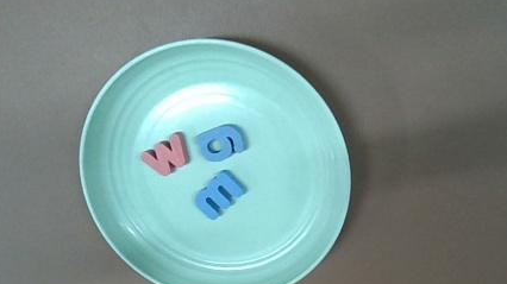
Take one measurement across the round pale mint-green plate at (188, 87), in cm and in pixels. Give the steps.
Physical size ≈ 19.7 cm
Edges: (80, 170), (349, 170)
Apparent size = 349 - 80 = 269 px
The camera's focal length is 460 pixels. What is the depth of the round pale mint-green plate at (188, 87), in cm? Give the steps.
Distance = focal length · physical size / apparent size = 460 · 19.7 / 269 = 33.7 cm
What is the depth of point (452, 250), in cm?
36.2
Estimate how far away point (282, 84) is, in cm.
31.5
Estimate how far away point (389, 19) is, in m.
0.306
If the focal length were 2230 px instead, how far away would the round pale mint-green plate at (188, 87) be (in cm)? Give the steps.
Distance = focal length · physical size / apparent size = 2230 · 19.7 / 269 = 163.3 cm
